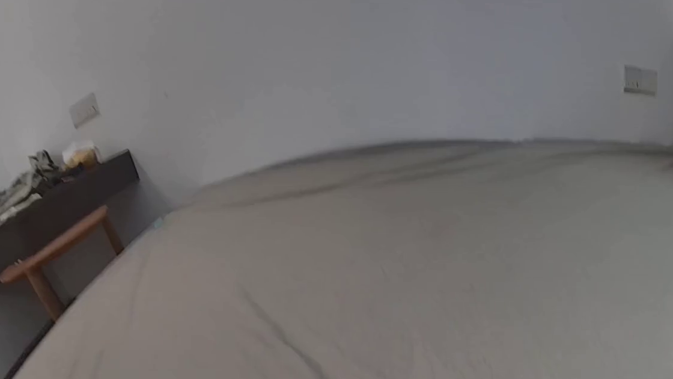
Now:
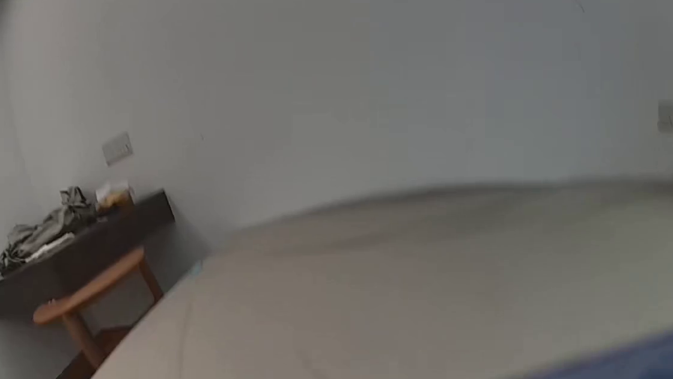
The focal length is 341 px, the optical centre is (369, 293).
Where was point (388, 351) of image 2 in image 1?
[326, 280]
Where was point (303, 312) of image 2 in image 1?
[251, 251]
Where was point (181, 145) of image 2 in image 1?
[145, 106]
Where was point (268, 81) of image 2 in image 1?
[231, 40]
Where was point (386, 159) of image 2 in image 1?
[345, 114]
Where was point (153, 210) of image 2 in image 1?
[118, 170]
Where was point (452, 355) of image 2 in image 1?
[388, 282]
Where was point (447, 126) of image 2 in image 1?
[407, 82]
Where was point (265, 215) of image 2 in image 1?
[227, 171]
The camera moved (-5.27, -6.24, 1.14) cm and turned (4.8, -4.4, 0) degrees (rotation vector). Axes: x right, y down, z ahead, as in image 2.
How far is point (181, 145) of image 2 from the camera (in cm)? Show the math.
In image 1: (145, 106)
Lens distortion: too large to triangulate
Depth by eye ≈ 109.5 cm
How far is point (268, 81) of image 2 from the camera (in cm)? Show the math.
In image 1: (231, 40)
Lens distortion: too large to triangulate
Depth by eye ≈ 96.4 cm
